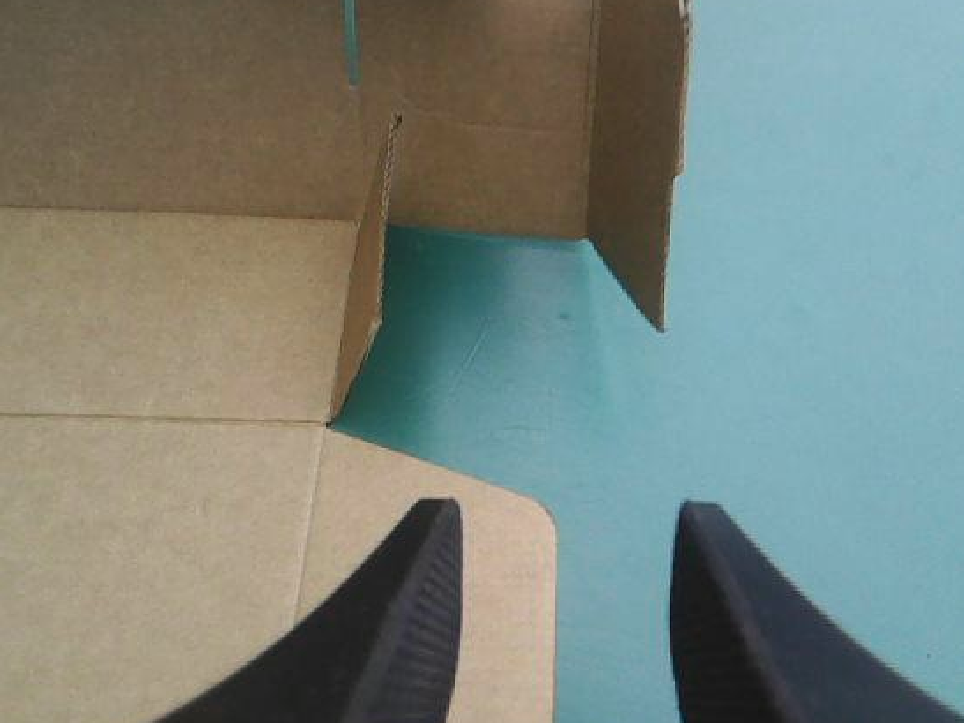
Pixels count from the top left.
the box seen at 237,286 left/right of gripper	left
axial distance tip to the box seen at 237,286 (inches)	10.5
